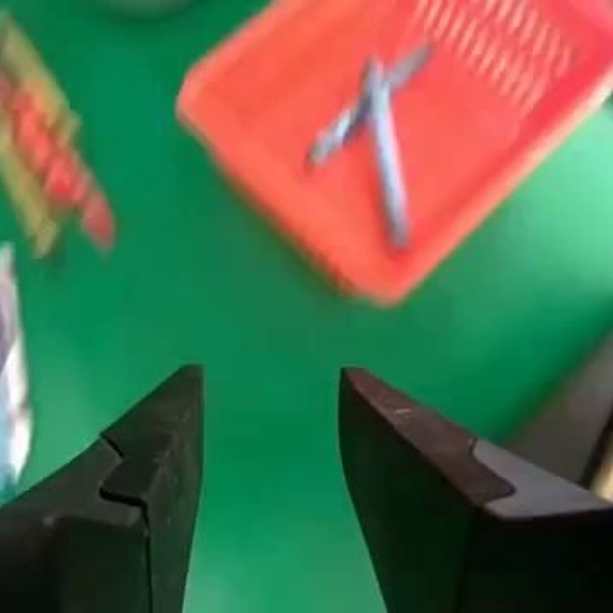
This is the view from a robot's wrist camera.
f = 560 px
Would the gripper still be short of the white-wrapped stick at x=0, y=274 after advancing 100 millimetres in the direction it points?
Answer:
Yes
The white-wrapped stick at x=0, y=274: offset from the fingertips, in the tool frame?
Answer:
Left: 114 millimetres, then down: 20 millimetres, then forward: 141 millimetres
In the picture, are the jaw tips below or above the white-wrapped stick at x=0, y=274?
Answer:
Below
